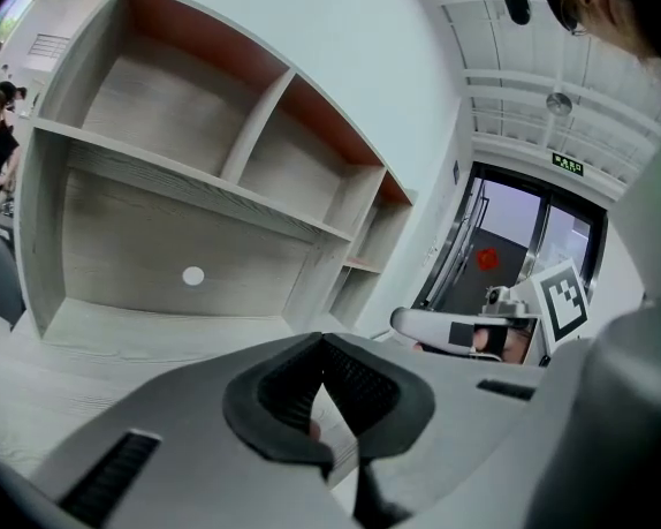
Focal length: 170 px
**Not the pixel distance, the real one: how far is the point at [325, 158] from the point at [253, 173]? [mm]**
207

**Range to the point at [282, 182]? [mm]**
386

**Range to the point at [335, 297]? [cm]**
77

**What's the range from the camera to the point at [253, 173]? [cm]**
33

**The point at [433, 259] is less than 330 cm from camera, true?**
yes

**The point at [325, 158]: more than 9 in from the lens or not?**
yes

